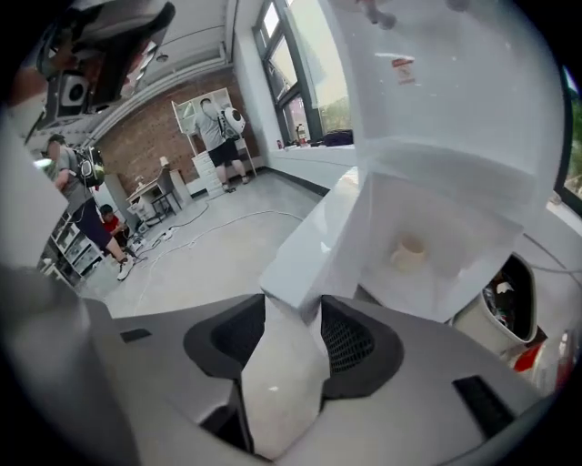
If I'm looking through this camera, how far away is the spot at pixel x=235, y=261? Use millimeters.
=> about 738 mm
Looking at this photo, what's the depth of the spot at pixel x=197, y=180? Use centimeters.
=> about 254.7 cm
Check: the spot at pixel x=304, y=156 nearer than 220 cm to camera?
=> yes
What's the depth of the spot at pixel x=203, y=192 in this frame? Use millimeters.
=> about 2707 mm
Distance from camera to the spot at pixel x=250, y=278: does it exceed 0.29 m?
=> yes
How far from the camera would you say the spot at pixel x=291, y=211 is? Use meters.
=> about 1.033 m
